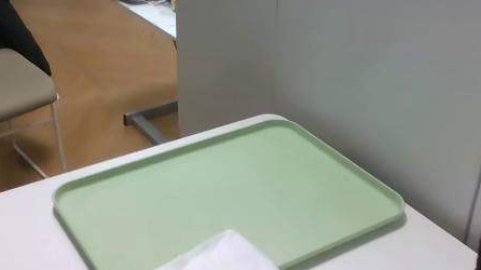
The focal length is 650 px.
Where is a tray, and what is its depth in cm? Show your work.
Location: (263, 180)
Opposite edges: (81, 254), (360, 168)
Size in pixels = sqrt((360 - 81)^2 + (254 - 168)^2) = 292 px
Physical size: about 35.0 cm
Distance = focal length * physical size / size in pixels = 650 * 35.0 / 292 = 77.9 cm
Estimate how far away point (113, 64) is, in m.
2.749
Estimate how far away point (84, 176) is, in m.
0.785
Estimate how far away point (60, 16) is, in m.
3.228
